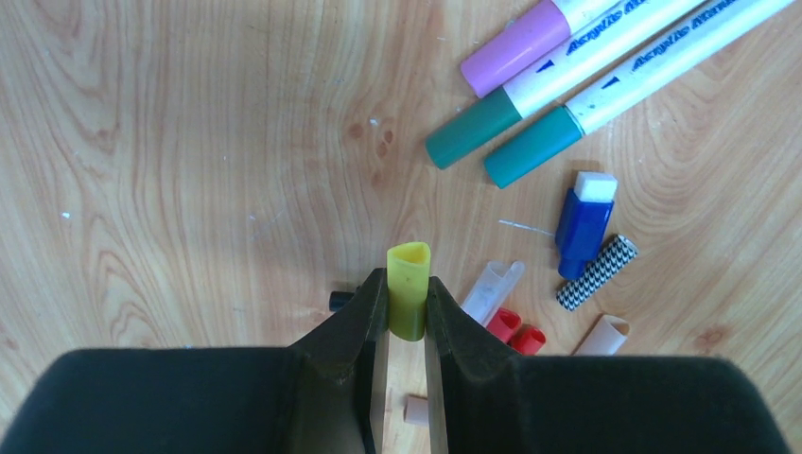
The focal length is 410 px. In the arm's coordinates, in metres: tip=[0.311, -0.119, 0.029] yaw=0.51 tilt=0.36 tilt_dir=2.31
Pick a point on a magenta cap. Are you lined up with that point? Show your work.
Magenta cap: at (538, 30)
Spot straight below the gripper: (406, 281)
Gap right in the picture ≈ 0.035 m
Gap up in the picture ≈ 0.083 m
Picture right, in the arm's axes = (cos(yaw), sin(yaw)) = (cos(0.51), sin(0.51)) = (0.873, 0.488)
Picture up, in the arm's axes = (-sin(yaw), cos(yaw)) = (-0.488, 0.873)
Move = gap right · picture right + gap up · picture up = 0.035 · (0.873, 0.488) + 0.083 · (-0.488, 0.873) = (-0.010, 0.090) m
Target = tip + move = (0.311, -0.119) + (-0.010, 0.090) = (0.301, -0.029) m
Distance to move = √((-0.010)² + 0.090²) = 0.091 m
Lined up (within 0.02 m)? 0.091 ≥ 0.02, so no
